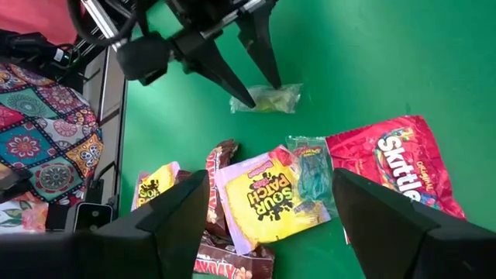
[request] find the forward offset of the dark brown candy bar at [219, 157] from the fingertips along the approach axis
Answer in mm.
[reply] Still 131 mm.
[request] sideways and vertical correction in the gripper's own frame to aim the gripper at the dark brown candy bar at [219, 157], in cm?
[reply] It's 3.8 cm left and 4.9 cm down in the gripper's frame.
